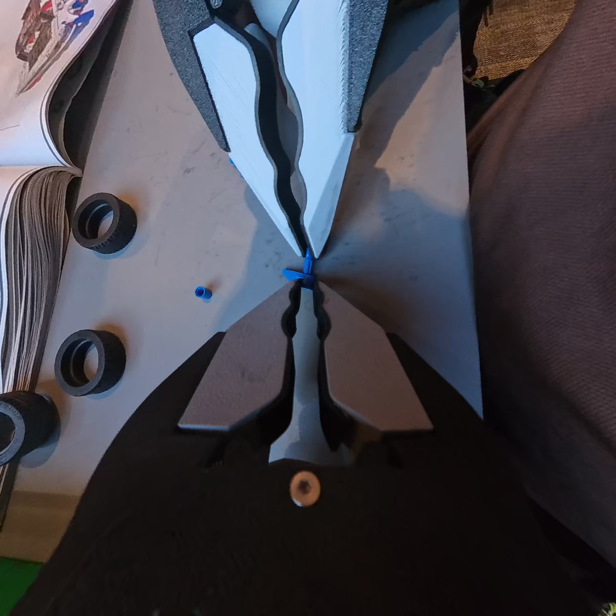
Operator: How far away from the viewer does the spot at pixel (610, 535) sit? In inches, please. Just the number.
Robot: 3.9
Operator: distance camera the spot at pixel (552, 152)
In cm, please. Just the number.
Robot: 10.4
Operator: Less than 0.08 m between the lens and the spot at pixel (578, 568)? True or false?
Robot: False
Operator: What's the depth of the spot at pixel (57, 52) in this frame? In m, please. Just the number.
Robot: 0.229
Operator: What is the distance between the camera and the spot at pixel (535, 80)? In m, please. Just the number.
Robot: 0.117
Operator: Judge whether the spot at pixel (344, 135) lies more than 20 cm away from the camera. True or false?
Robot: False
